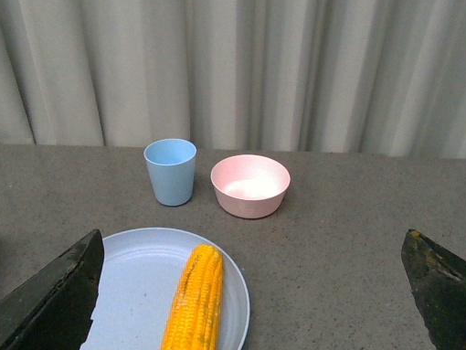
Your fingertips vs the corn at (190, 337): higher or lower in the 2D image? In the 2D image, the fingertips appear higher than the corn at (190, 337).
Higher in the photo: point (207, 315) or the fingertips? The fingertips are higher in the photo.
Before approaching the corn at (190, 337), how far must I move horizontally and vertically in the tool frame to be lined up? Move 3.1 cm left and 22.7 cm down.
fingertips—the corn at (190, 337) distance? Something like 25.9 cm.
